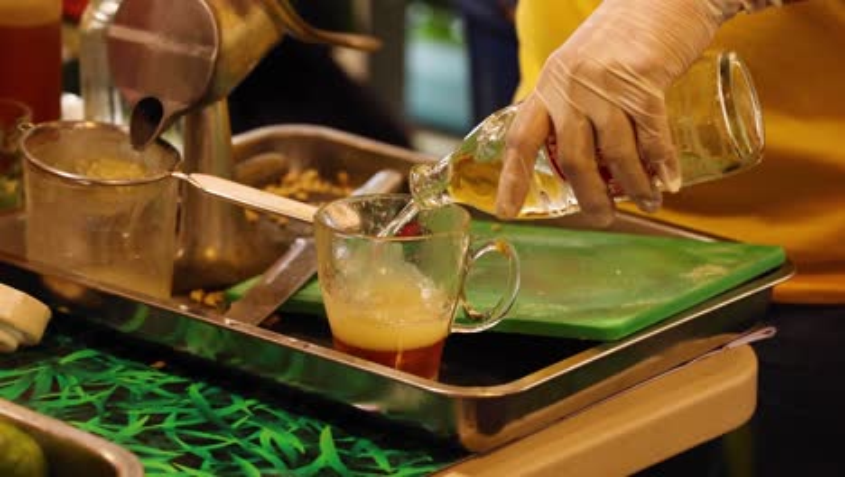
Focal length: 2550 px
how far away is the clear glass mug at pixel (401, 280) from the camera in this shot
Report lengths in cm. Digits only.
140.9
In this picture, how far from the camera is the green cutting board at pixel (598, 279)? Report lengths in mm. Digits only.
1520
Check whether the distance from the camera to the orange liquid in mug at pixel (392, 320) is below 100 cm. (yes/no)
No.
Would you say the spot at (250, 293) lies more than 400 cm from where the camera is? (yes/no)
No.
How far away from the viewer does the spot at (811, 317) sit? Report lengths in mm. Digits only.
1704
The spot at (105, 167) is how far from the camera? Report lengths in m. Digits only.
1.546
